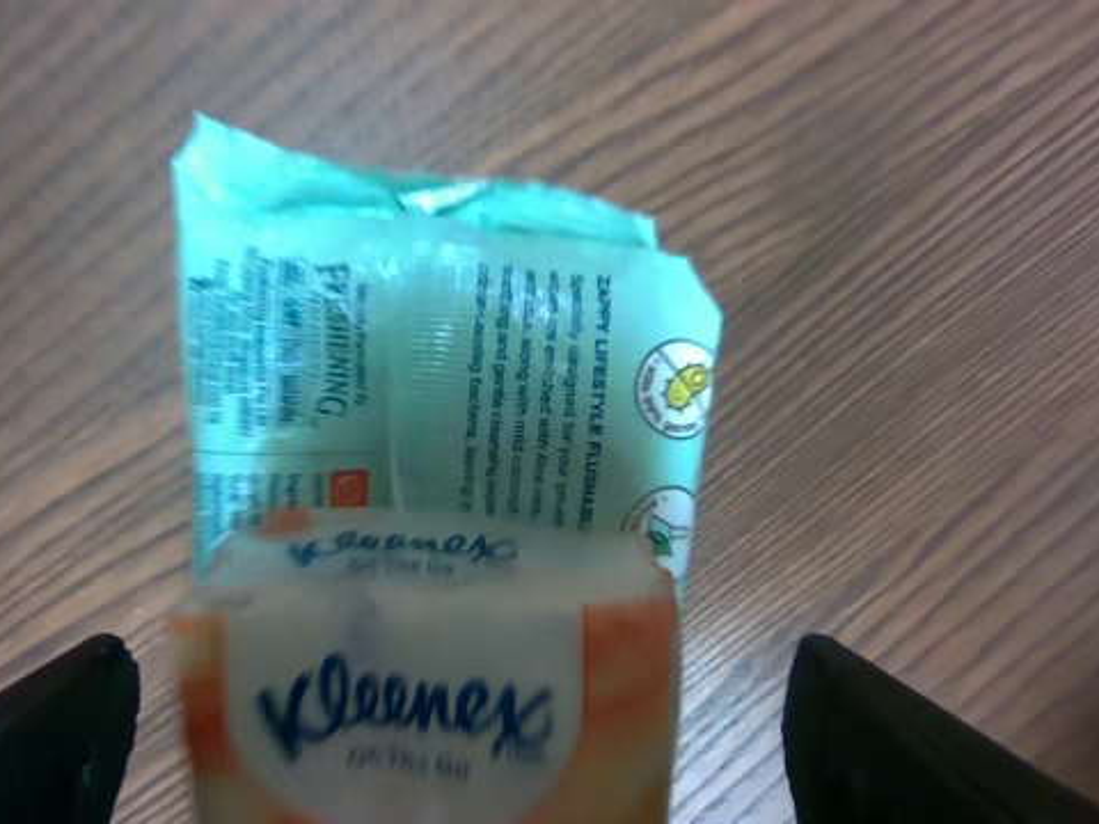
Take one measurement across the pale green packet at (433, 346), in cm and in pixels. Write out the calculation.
Real span ≈ 7.0 cm
Edges: (183, 343), (715, 350)
Apparent span = √((715 - 183)² + (350 - 343)²) = 532 px
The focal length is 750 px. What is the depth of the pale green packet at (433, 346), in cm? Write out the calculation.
Depth = focal length · real span / apparent span = 750 · 7.0 / 532 = 9.9 cm
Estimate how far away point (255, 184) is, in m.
0.102
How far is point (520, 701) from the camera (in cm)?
7.5
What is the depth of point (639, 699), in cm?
7.6
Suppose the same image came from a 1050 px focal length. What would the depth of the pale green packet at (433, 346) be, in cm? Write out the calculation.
Depth = focal length · real span / apparent span = 1050 · 7.0 / 532 = 13.8 cm
